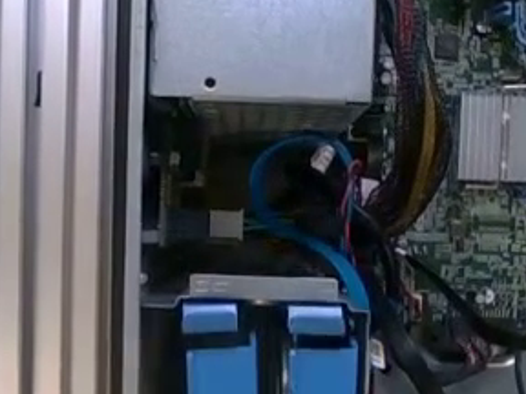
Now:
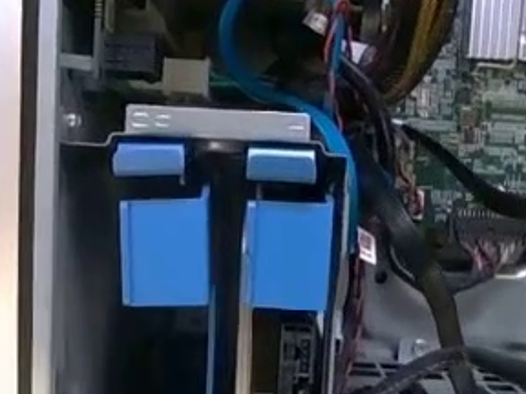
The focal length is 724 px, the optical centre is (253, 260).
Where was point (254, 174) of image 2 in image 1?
[295, 329]
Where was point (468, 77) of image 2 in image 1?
[458, 196]
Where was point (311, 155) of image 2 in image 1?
[339, 312]
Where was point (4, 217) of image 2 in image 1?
[48, 321]
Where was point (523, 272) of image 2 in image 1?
[510, 361]
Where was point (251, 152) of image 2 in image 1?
[291, 310]
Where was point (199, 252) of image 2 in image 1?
[250, 390]
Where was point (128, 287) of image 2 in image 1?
out of view
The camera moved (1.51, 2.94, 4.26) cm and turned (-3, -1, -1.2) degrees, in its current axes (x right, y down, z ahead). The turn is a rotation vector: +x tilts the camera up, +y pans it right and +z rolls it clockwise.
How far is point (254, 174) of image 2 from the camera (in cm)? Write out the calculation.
In image 1: (295, 329)
Lens distortion: small
Without the rotation = (295, 329) rotated by (3, 1, 1.2) degrees = (306, 292)
Shift in y = 292 - 174 = 118 px
Pixels from centre = 292 - 260 = 32 px
Depth = (focal length · move down - pixels from centre · move ahead) / shift = (724 · 2.94 - 32 · 4.26) / 118 = (2128.56 - 136.32) / 118 = 1992.24 / 118 = 16.9 cm
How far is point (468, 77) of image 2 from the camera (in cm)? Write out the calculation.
In image 1: (458, 196)
Lens distortion: small
Without the rotation = (458, 196) rotated by (3, 1, 1.2) degrees = (475, 162)
Shift in y = 162 - 77 = 85 px
Pixels from centre = 162 - 260 = -98 px
Depth = (focal length · move down - pixels from centre · move ahead) / shift = (724 · 2.94 - (-98) · 4.26) / 85 = (2128.56 - (-417.48)) / 85 = 2546.04 / 85 = 30.0 cm
